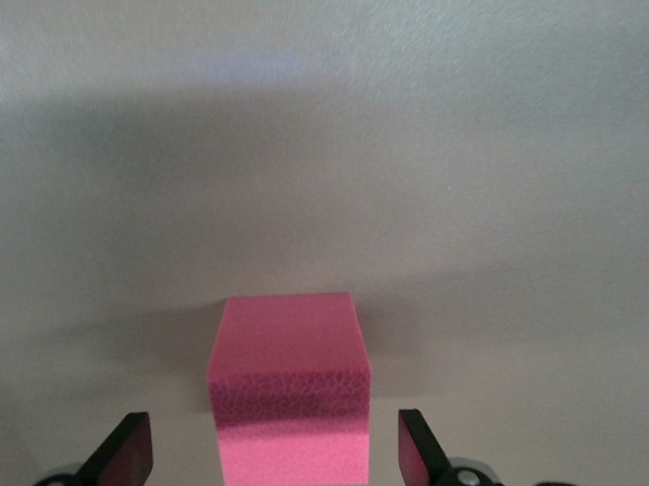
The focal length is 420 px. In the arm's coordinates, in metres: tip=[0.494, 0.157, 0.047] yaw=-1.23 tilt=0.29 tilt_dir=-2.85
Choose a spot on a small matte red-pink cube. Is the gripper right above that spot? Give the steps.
Small matte red-pink cube: pixel (289, 391)
Where the gripper would land: (276, 415)
Error right in the picture ≈ 0.006 m
Error up in the picture ≈ 0.019 m
Picture right, in the arm's axes = (cos(yaw), sin(yaw)) = (cos(-1.23), sin(-1.23)) = (0.334, -0.942)
Picture up, in the arm's axes = (-sin(yaw), cos(yaw)) = (0.942, 0.334)
Move = error right × picture right + error up × picture up = 0.006 × (0.334, -0.942) + 0.019 × (0.942, 0.334) = (0.020, 0.001) m
New position = tip + move = (0.494, 0.157) + (0.020, 0.001) = (0.514, 0.158) m
Length of the move = √(0.020² + 0.001²) = 0.02002 m
Lined up (within 0.02 m)? 0.02002 ≥ 0.02, so no
